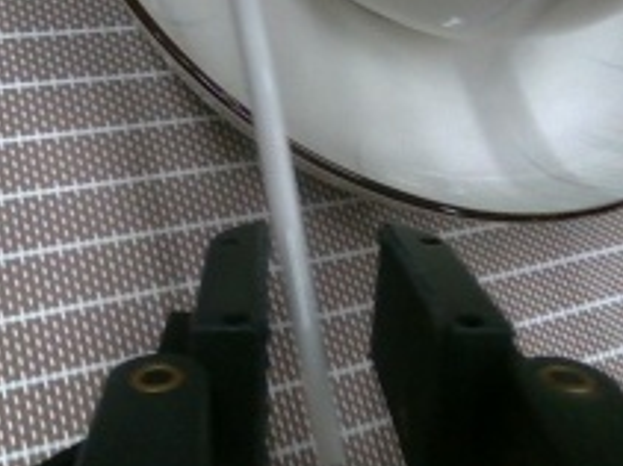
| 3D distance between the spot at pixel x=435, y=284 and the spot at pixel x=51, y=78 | 100 mm. |
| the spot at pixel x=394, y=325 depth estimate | 93 mm. |
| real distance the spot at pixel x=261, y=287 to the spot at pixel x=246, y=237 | 18 mm. |
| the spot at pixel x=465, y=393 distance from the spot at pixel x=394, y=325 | 18 mm. |
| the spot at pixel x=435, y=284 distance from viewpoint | 86 mm. |
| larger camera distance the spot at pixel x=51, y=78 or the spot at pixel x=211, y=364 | The spot at pixel x=51, y=78. |
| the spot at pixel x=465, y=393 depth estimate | 77 mm. |
